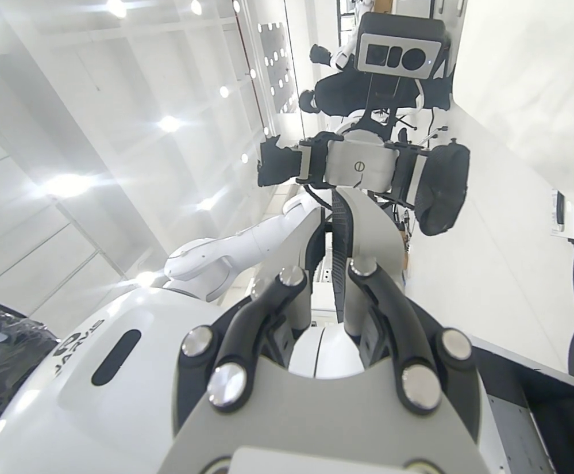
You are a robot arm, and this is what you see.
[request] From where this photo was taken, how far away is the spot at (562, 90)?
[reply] 0.6 ft
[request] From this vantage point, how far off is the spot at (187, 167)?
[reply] 18.3 ft
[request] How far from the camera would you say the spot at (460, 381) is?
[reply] 0.2 ft
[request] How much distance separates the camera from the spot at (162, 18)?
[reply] 15.1 ft
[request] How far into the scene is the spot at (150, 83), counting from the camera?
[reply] 15.3 ft
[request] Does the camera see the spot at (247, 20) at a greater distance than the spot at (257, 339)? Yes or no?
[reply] yes
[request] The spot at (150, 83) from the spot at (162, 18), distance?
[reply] 4.1 ft
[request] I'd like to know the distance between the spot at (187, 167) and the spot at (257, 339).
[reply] 19.9 ft
